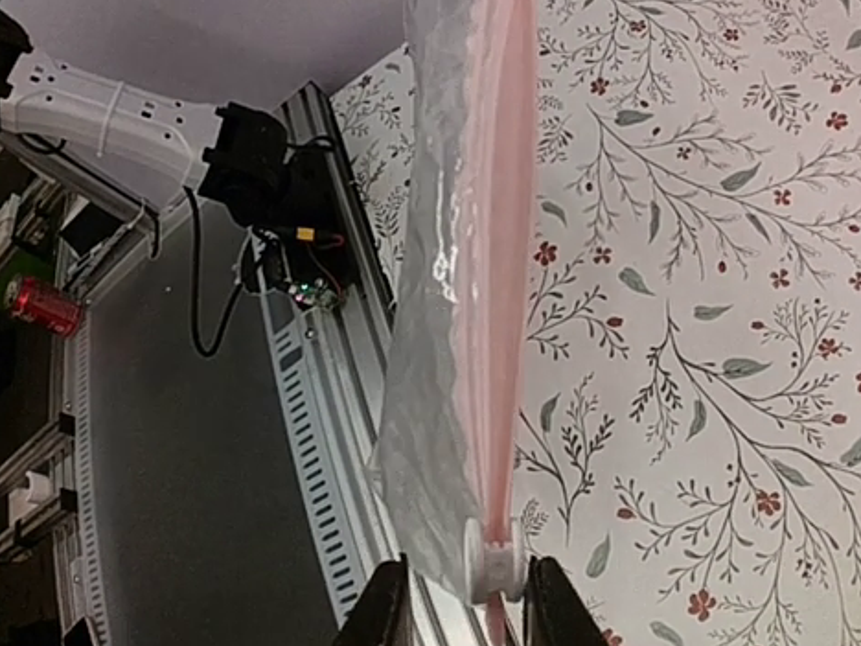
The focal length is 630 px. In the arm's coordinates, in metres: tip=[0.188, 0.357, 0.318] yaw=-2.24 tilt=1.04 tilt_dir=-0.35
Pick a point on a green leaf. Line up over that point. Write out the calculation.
Green leaf: at (742, 177)
Where the gripper would land: (465, 584)
Offset right in the picture ≈ 0.072 m
Offset up in the picture ≈ 0.261 m
Picture right, in the arm's axes = (cos(yaw), sin(yaw)) = (cos(-2.24), sin(-2.24)) = (-0.620, -0.784)
Picture up, in the arm's axes = (-sin(yaw), cos(yaw)) = (0.784, -0.620)
Move = offset right · picture right + offset up · picture up = 0.072 · (-0.620, -0.784) + 0.261 · (0.784, -0.620) = (0.160, -0.218) m
Target = tip + move = (0.188, 0.357) + (0.160, -0.218) = (0.348, 0.139) m
Length of the move = √(0.160² + (-0.218)²) = 0.270 m
Lined up before the move (within 0.02 m)? 0.270 ≥ 0.02, so no
